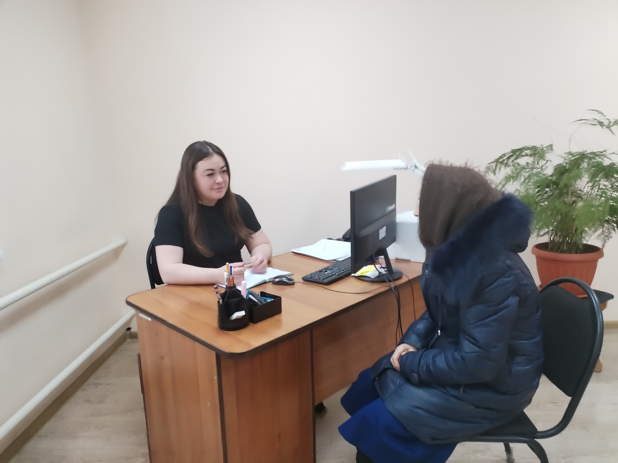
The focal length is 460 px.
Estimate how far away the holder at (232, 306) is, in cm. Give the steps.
Edges: (233, 286), (233, 330)
Physical span ≈ 13.9 cm
Span in pixels = 330 − 286 = 44 px
Distance = focal length × physical span / span in pixels = 460 × 13.9 / 44 = 145.3 cm
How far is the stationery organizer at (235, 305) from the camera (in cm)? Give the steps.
Edges: (233, 286), (233, 330)
Physical span ≈ 14.0 cm
Span in pixels = 330 − 286 = 44 px
Distance = focal length × physical span / span in pixels = 460 × 14.0 / 44 = 146.4 cm
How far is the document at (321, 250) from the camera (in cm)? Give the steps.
Edges: (292, 249), (349, 256)
Physical span ≈ 29.3 cm
Span in pixels = √((349 − 292)² + (256 − 249)²) = 57 px
Distance = focal length × physical span / span in pixels = 460 × 29.3 / 57 = 236.5 cm
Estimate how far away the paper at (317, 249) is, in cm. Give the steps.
Edges: (293, 249), (350, 256)
Physical span ≈ 29.0 cm
Span in pixels = √((350 − 293)² + (256 − 249)²) = 57 px
Distance = focal length × physical span / span in pixels = 460 × 29.0 / 57 = 234.0 cm
